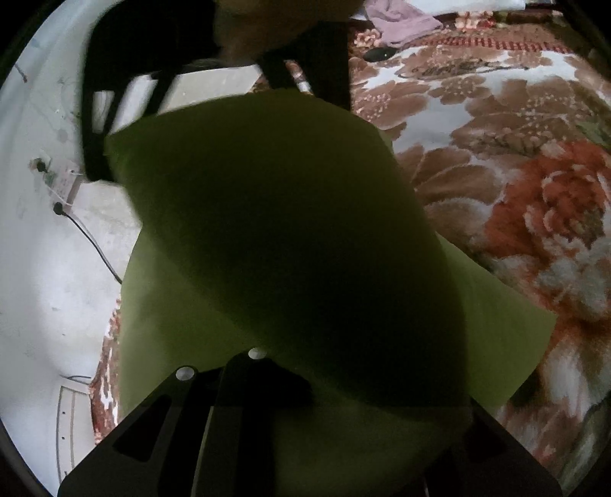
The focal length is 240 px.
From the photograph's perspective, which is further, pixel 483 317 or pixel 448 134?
pixel 448 134

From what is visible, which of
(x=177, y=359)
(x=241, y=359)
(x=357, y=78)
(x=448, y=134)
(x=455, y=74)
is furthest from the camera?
(x=357, y=78)

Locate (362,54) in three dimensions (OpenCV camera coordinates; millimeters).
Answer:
(135, -506, 433)

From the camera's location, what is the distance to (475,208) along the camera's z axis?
119 millimetres

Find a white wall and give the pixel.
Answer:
(46, 237)

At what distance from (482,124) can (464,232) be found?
121 millimetres

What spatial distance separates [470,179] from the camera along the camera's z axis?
131mm

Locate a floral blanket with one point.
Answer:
(515, 183)

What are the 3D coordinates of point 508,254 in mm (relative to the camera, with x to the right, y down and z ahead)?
(107, 1, 93)

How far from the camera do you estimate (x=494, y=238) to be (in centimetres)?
10.2

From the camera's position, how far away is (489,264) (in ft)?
0.326

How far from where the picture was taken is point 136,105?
462 millimetres

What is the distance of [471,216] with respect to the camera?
11.9 cm

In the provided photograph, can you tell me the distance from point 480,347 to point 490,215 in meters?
0.078

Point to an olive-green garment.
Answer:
(290, 237)

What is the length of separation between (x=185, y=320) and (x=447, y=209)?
0.611ft

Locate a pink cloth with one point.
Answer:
(401,23)

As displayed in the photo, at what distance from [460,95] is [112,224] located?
2.998ft

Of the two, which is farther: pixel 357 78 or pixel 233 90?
pixel 233 90

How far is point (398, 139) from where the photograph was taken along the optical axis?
0.210 metres

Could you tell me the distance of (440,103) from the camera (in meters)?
0.195
